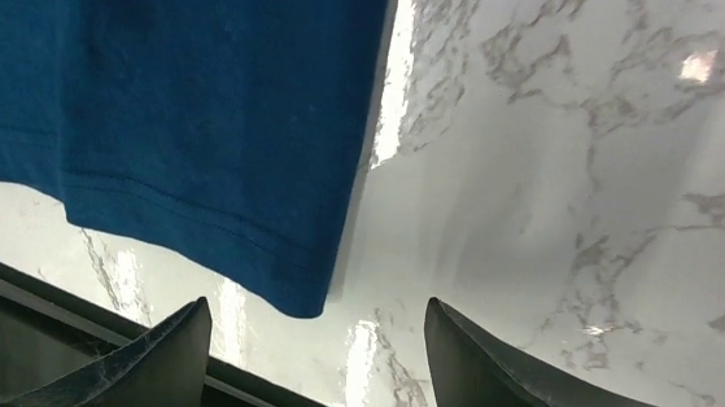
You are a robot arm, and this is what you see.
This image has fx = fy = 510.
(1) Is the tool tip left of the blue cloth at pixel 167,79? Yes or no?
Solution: no
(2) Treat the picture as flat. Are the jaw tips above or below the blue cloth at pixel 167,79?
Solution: In the picture, the jaw tips are below the blue cloth at pixel 167,79.
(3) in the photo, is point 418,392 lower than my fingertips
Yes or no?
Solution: Yes.
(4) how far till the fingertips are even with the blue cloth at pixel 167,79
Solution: Only counting the approach direction, the blue cloth at pixel 167,79 is forward of the fingertip plane by 6.9 cm.
